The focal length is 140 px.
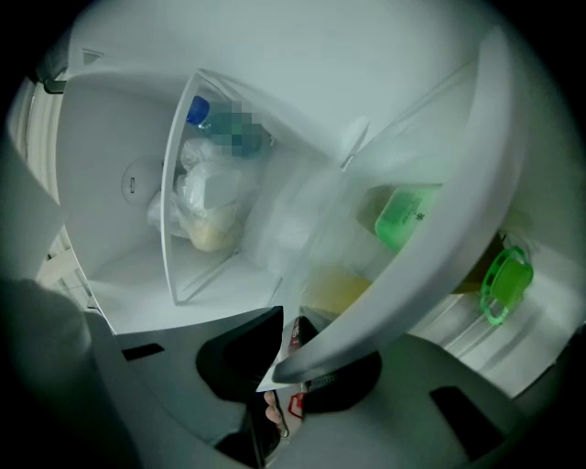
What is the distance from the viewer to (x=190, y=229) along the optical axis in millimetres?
282

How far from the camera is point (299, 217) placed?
0.401m

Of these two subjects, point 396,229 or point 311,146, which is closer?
point 396,229

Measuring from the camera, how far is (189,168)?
18.8 centimetres

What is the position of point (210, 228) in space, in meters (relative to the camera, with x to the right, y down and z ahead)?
(-0.184, -0.018, 0.282)

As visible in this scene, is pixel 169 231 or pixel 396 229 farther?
pixel 169 231

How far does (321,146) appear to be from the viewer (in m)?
0.250

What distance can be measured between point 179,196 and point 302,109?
0.312m

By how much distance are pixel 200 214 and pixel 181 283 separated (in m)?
0.198

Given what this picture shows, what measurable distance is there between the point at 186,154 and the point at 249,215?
0.886 feet

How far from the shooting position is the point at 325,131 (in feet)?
0.569

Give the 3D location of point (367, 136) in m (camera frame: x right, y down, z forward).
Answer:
(0.088, -0.117, 0.131)

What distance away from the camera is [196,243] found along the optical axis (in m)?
0.294

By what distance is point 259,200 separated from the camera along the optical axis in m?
0.416

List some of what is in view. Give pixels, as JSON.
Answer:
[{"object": "shelf", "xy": [440, 267]}]

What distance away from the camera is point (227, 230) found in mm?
360

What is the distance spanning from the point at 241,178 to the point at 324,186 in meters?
0.213

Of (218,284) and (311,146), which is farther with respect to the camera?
(218,284)
